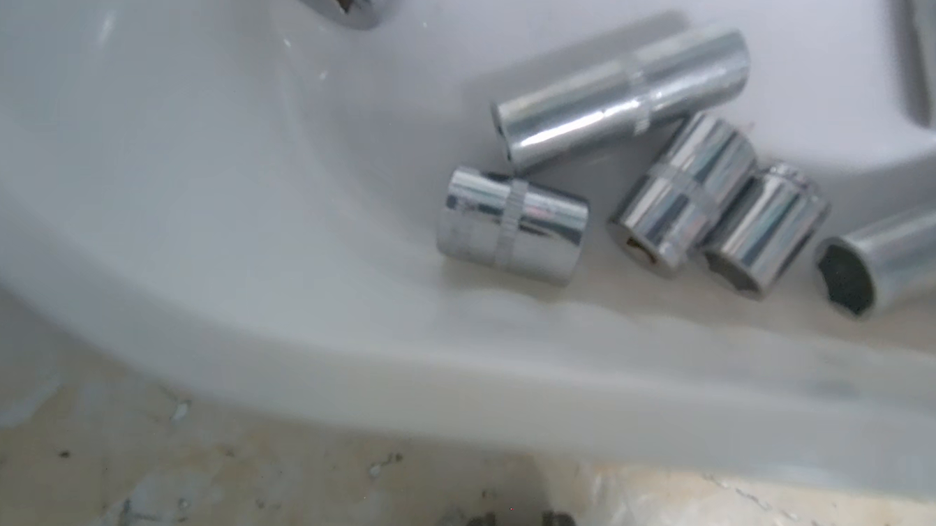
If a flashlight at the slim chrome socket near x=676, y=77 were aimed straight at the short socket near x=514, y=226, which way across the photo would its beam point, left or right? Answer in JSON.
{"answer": "left"}
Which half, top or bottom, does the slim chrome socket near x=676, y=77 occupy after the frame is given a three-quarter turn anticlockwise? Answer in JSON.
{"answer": "bottom"}
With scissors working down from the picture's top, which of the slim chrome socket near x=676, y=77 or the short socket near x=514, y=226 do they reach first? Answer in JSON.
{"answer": "the slim chrome socket"}
